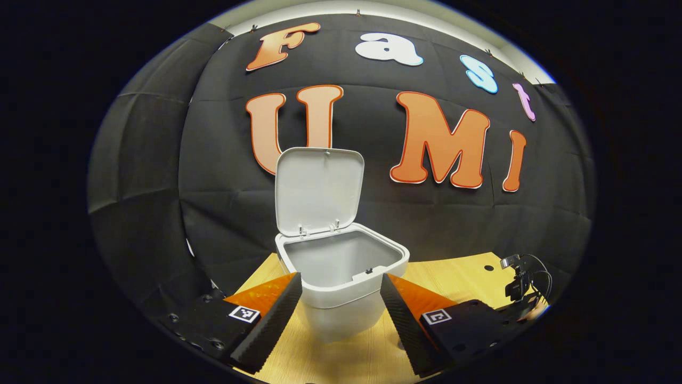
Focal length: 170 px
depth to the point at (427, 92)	388 mm.
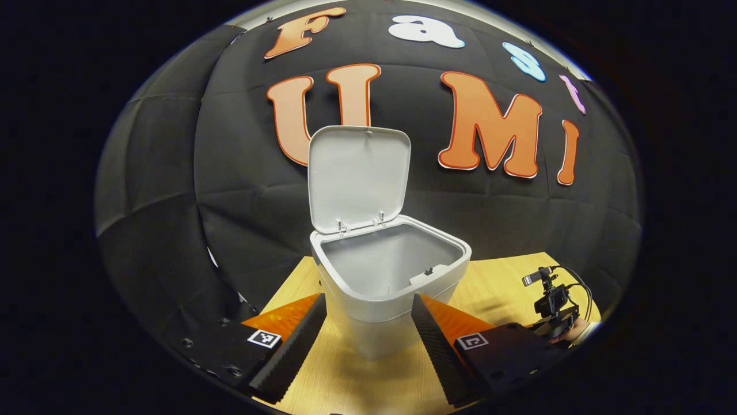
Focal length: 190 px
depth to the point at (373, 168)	326 mm.
